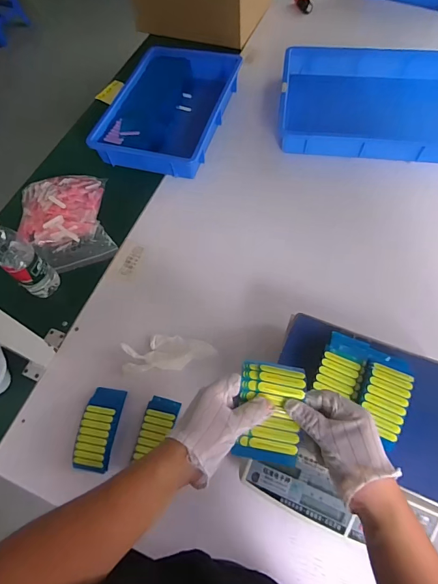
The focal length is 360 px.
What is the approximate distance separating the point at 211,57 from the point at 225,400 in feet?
3.41

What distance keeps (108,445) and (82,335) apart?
23.3 cm

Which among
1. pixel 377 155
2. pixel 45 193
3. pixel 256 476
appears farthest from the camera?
pixel 377 155

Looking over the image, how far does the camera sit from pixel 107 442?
61.9 centimetres

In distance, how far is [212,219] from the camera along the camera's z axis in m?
0.92

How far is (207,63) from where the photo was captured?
1.05 metres

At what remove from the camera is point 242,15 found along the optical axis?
1.08 meters

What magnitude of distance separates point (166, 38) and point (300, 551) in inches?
57.73

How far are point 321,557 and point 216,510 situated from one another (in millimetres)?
170

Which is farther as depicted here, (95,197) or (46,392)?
(95,197)

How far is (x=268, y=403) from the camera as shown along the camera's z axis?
0.40 meters

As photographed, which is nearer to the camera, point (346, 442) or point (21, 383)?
point (346, 442)

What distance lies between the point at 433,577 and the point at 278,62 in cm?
123.4

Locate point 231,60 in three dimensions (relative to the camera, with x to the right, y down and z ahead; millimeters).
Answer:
(37, -679, 1026)

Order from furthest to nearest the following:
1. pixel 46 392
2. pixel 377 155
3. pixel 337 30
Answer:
pixel 337 30 > pixel 377 155 > pixel 46 392

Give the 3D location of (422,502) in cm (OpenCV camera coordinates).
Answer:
(26.8, 27.6, 50.3)

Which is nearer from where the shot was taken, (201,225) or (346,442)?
(346,442)

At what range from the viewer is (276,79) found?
3.496 feet

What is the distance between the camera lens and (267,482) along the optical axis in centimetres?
57.0

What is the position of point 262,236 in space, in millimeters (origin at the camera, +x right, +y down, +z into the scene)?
(112, -147, 945)

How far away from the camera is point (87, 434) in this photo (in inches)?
24.49

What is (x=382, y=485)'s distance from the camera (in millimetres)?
352

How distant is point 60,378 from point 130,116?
0.71m
